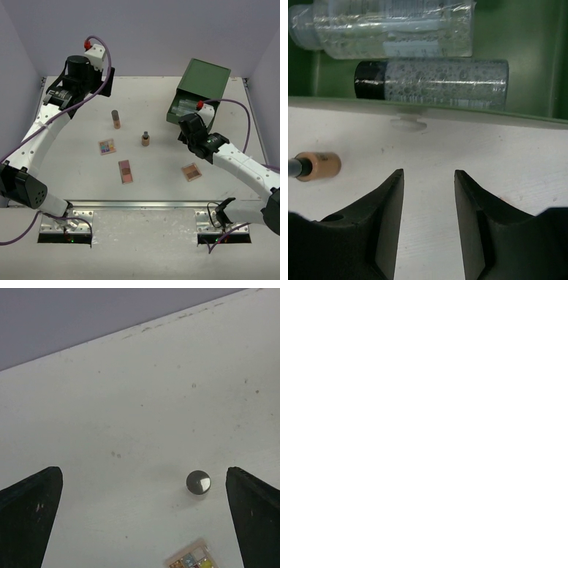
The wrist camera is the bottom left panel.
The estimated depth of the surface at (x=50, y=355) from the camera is 57.5cm.
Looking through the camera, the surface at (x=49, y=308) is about 47.9cm away.
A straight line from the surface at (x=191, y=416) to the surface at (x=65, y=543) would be 29.4cm long.
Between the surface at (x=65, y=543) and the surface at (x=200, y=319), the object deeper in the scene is the surface at (x=200, y=319).
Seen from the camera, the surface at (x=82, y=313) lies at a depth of 50.5cm.
